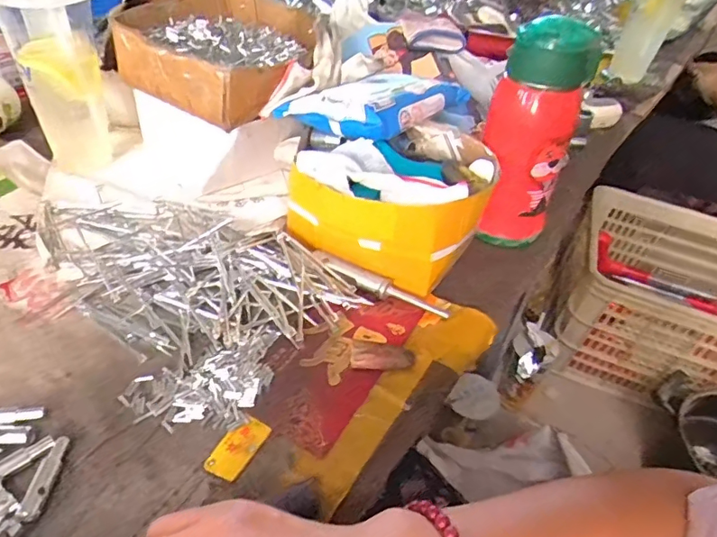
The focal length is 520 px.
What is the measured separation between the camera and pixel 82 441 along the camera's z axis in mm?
347

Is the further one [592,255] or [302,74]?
[592,255]

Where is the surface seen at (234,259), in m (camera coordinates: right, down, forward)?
(-0.109, -0.008, 0.458)

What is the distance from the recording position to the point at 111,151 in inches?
23.60

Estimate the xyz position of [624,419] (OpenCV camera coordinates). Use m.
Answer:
(0.583, 0.331, 1.140)

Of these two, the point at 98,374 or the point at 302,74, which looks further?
the point at 302,74

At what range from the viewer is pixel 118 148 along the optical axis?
619mm

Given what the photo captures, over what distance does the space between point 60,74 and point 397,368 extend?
0.42 metres

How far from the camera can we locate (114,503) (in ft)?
1.04

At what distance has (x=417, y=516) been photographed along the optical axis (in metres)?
0.27

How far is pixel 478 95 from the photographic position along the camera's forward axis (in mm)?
660

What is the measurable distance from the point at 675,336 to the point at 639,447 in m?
0.30

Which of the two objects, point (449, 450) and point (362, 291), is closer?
point (362, 291)

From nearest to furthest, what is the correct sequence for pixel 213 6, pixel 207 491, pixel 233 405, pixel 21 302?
pixel 207 491 < pixel 233 405 < pixel 21 302 < pixel 213 6

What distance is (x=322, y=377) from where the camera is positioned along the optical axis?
0.40 meters

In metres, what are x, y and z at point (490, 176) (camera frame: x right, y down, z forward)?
(0.118, -0.083, 0.466)

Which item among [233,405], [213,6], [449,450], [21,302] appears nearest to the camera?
[233,405]

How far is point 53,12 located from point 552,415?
105.4cm

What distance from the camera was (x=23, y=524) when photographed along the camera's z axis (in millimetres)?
301

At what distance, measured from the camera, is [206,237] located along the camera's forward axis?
464mm

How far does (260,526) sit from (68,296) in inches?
11.63

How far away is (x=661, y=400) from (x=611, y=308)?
0.19 m

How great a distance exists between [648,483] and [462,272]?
0.920 ft
